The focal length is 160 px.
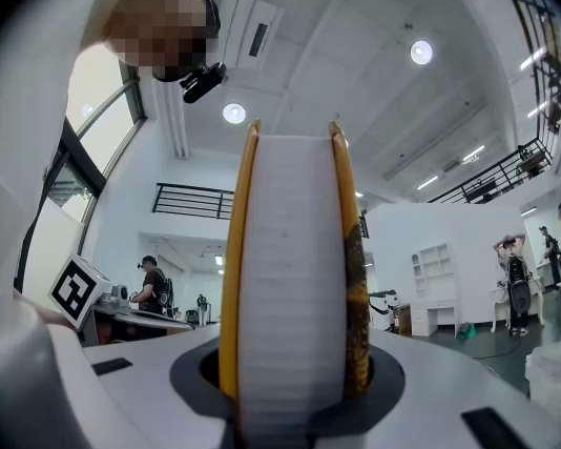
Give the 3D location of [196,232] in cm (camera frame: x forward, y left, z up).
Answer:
(303.0, 168.5, -14.9)

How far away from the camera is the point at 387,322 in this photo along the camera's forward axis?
8.417 ft

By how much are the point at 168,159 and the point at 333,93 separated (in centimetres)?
450.0

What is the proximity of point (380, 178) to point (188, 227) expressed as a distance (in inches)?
288.84

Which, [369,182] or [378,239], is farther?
[369,182]

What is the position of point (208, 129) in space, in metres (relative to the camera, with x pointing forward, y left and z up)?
(4.105, 2.087, 2.737)

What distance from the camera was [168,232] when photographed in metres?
2.842

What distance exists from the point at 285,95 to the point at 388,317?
5.782m

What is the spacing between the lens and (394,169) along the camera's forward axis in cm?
573.1

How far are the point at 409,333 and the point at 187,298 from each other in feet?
25.930

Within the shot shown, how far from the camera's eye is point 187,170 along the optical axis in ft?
12.152

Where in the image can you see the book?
(288, 283)

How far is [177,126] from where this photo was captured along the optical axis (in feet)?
9.676

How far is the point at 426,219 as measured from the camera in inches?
111.59

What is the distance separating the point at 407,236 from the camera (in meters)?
3.243

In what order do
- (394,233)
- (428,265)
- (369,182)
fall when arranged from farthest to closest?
(369,182)
(394,233)
(428,265)

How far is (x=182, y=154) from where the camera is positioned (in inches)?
145.26

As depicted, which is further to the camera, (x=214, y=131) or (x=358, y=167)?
(x=358, y=167)
